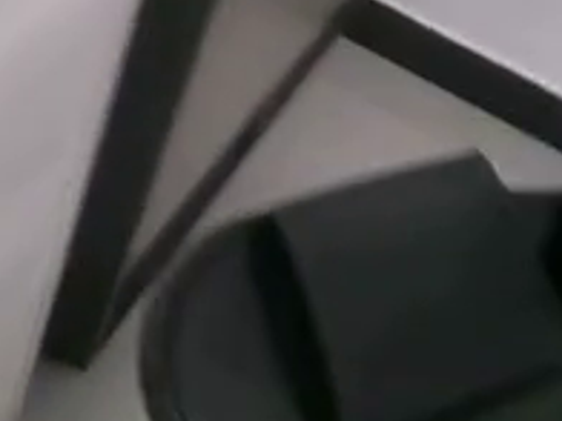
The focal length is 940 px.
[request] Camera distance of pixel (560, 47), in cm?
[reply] That's 104.8 centimeters.
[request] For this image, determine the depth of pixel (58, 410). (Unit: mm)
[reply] Pixel (58, 410) sits about 738 millimeters away.
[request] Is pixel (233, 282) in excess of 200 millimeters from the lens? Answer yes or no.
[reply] Yes.
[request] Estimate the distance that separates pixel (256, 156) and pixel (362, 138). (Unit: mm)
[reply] Roughly 139 millimeters.
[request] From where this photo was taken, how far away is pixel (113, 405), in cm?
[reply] Looks like 76.0 centimeters.
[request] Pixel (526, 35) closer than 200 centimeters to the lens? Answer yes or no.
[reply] Yes.
